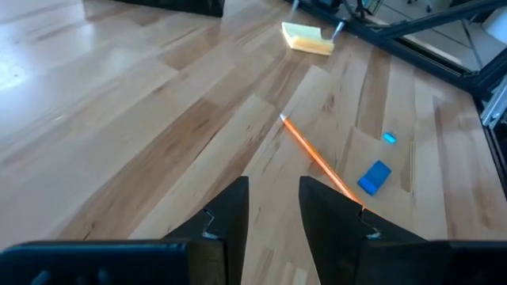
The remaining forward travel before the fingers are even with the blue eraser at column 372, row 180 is 156 mm.
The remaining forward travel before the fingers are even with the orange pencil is 157 mm.
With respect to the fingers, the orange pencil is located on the right.
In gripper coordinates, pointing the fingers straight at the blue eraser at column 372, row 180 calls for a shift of 119 mm right and 79 mm down.
